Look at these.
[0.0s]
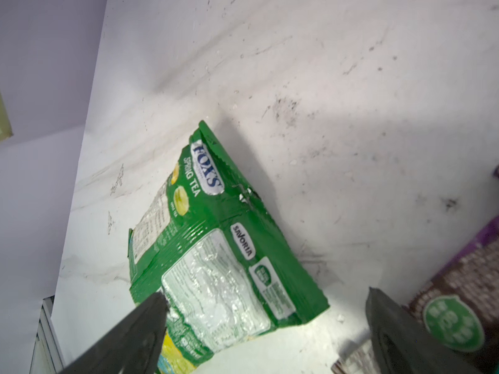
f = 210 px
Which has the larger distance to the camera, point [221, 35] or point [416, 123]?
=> point [221, 35]
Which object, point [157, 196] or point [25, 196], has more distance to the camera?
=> point [25, 196]
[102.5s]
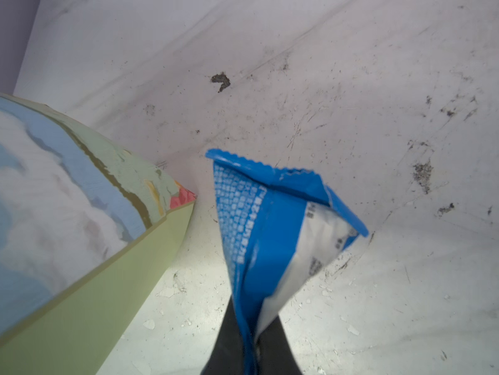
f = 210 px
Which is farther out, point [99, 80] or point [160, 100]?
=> point [99, 80]
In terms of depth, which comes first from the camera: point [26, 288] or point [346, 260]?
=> point [26, 288]
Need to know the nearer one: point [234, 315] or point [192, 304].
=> point [234, 315]
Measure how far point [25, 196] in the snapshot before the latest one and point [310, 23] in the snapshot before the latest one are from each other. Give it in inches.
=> 20.1 in
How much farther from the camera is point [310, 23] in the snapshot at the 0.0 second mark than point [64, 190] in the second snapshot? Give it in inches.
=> 1.1 in
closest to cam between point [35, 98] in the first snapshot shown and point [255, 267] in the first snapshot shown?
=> point [255, 267] in the first snapshot shown
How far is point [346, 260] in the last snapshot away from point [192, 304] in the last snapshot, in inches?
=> 7.1 in
